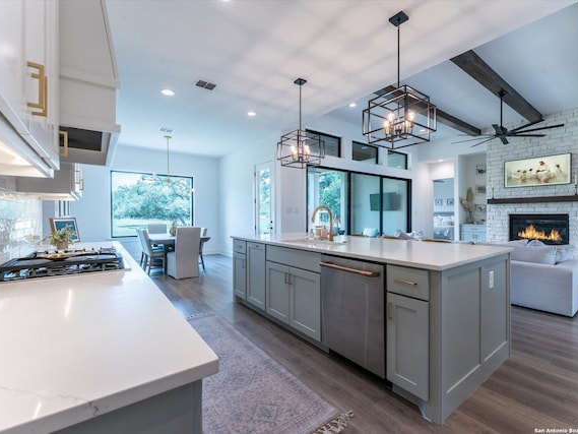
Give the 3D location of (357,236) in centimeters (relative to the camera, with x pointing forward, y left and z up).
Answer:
(371, -91, -26)

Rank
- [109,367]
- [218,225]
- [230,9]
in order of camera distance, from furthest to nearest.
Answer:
[218,225], [230,9], [109,367]

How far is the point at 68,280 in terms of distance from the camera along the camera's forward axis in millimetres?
1414

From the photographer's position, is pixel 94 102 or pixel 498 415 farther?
pixel 498 415

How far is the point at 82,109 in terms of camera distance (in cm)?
120

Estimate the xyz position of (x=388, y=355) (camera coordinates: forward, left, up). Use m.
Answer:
(1.82, -0.65, -0.90)

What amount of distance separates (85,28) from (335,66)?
2589 mm

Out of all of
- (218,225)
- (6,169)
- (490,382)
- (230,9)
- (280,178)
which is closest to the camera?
(6,169)

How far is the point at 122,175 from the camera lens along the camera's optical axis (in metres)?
7.03

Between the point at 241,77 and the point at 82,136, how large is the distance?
248 cm

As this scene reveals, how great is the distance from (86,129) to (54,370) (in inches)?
42.3

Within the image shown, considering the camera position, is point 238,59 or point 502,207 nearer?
point 238,59

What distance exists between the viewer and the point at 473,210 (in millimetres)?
7837

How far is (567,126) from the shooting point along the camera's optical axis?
565cm

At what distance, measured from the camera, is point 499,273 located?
2.10 metres

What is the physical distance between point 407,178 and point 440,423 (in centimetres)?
739

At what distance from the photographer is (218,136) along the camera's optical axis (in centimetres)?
618

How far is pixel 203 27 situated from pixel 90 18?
5.27ft

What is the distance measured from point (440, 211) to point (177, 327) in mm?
10067

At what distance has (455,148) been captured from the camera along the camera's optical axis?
747 centimetres

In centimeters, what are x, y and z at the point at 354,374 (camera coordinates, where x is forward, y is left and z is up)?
(207, -49, -117)

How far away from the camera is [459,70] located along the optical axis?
4106 mm
